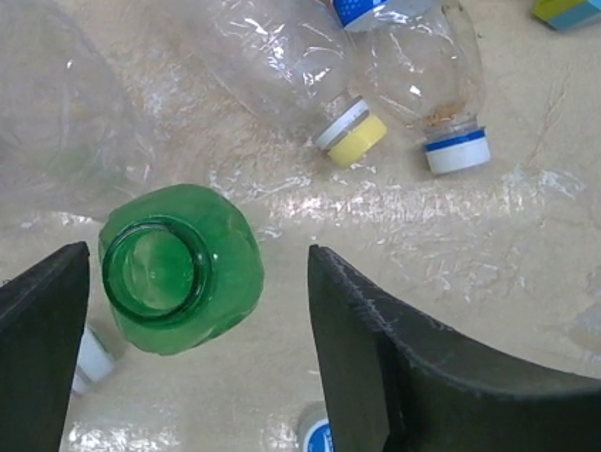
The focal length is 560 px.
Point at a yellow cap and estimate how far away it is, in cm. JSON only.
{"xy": [370, 131], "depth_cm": 26.0}
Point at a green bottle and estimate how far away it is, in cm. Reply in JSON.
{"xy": [181, 264], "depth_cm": 14.4}
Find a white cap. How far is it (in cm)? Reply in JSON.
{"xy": [96, 364], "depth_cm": 26.3}
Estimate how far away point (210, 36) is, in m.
0.266
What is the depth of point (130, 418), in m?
0.283
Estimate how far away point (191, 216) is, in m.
0.159
